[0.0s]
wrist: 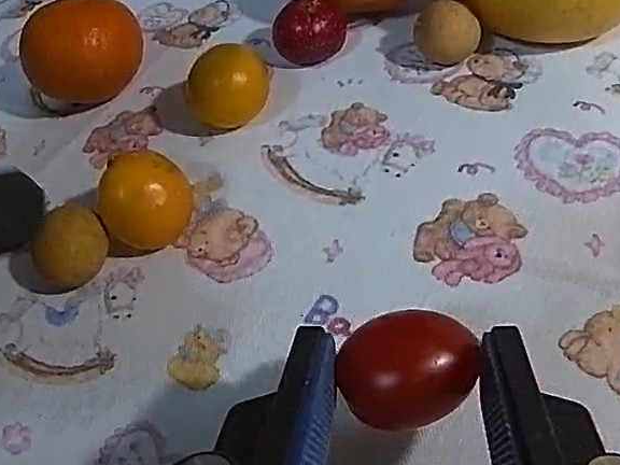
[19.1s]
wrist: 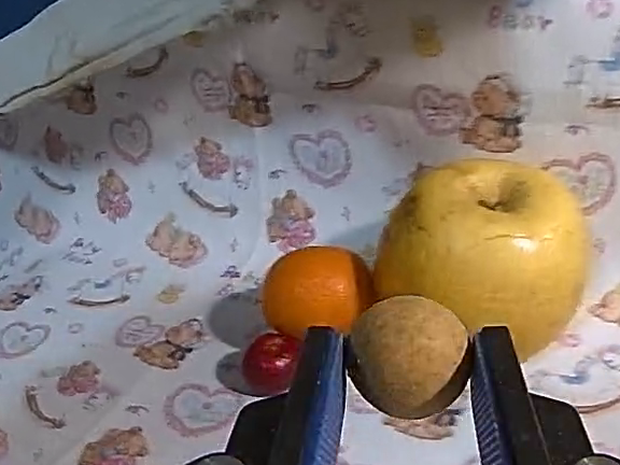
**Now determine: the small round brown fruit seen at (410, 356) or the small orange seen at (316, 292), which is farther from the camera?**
The small orange

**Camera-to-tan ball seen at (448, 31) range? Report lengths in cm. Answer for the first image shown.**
22.6 cm

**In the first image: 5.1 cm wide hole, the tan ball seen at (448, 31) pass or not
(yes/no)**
Yes

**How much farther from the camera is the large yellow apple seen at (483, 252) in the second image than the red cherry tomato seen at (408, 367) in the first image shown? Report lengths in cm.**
12.0 cm

